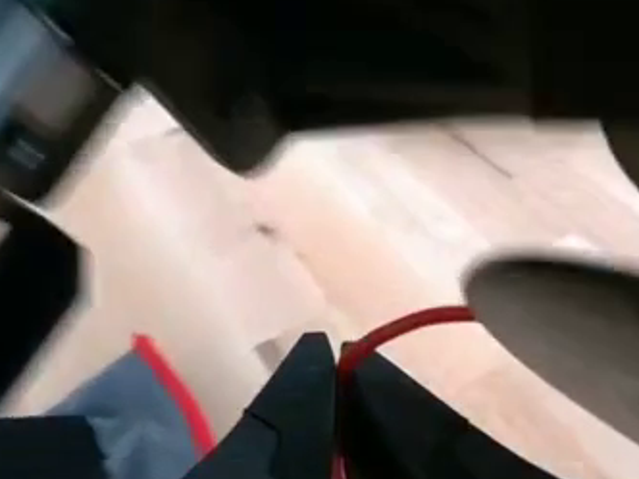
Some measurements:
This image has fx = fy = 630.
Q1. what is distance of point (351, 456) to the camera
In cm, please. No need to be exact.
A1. 9 centimetres

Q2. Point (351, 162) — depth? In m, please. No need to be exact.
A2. 0.35 metres

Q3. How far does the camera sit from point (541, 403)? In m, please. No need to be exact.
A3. 0.25 metres

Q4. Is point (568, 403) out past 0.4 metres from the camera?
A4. no

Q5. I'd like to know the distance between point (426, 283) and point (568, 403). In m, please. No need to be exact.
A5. 0.08 metres

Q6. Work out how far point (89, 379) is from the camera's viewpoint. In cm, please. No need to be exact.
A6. 22 centimetres

